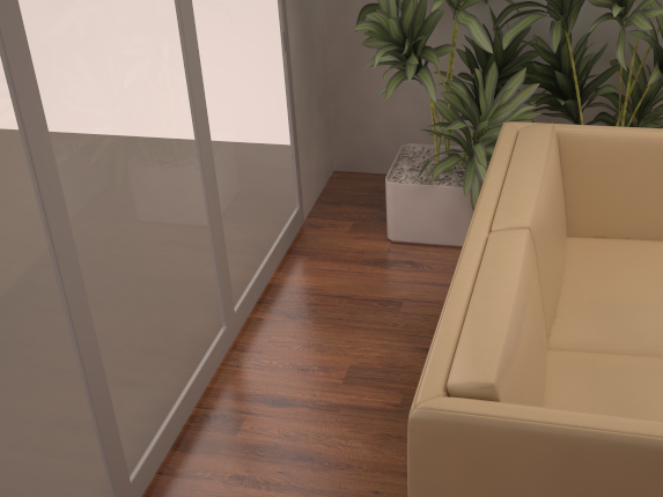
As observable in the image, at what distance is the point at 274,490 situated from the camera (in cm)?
340

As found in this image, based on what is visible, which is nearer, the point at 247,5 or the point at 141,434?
the point at 141,434

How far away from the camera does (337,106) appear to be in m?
5.31

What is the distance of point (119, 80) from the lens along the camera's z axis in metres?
3.05

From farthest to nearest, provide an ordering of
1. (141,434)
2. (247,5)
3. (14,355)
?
(247,5), (141,434), (14,355)

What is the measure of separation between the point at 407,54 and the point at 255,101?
663 mm

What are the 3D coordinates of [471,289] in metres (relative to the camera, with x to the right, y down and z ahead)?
(0.40, 0.12, 2.94)

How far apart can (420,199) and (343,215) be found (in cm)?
54

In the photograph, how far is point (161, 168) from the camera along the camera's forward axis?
3370 mm

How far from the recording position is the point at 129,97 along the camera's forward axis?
3.11 metres

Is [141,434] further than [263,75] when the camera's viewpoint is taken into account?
No

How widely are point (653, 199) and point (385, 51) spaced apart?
1212mm

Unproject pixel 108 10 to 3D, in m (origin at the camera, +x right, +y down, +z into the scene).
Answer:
(-0.63, -0.67, 2.95)

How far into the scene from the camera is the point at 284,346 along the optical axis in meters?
4.12

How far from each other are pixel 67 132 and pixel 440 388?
1208 millimetres

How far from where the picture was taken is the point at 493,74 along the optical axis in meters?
4.41

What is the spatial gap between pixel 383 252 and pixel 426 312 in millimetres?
538

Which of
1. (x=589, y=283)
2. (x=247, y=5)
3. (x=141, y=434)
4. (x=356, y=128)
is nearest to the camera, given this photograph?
(x=141, y=434)

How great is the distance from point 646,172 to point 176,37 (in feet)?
5.78

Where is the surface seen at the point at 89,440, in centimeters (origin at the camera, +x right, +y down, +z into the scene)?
(-72, 58, 301)

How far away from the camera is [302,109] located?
16.0ft

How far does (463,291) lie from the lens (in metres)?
2.93

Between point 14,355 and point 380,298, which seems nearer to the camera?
point 14,355
